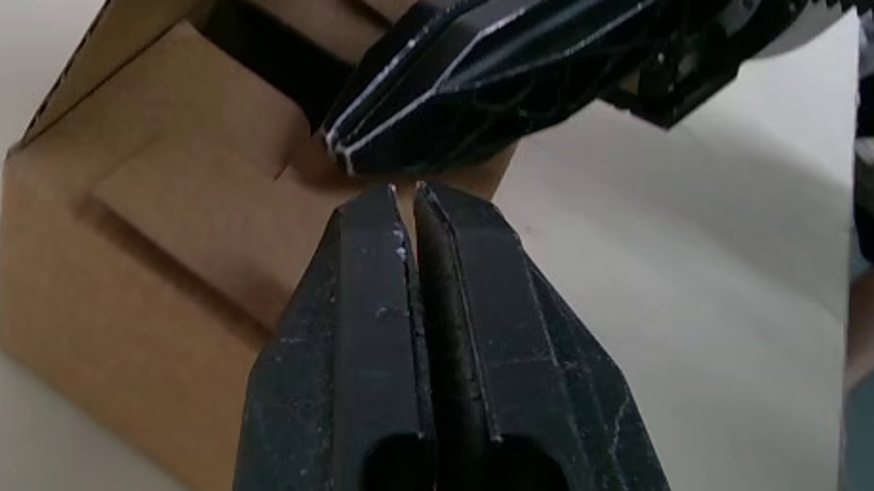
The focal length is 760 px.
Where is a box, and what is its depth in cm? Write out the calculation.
Location: (143, 263)
Edge pixels: (69, 59), (344, 176)
Apparent size = √((344 - 69)² + (176 - 59)²) = 299 px
True size ≈ 4.7 cm
Depth = focal length · true size / apparent size = 760 · 4.7 / 299 = 11.9 cm
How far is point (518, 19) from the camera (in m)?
0.125
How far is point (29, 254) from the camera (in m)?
0.124
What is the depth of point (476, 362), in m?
0.061
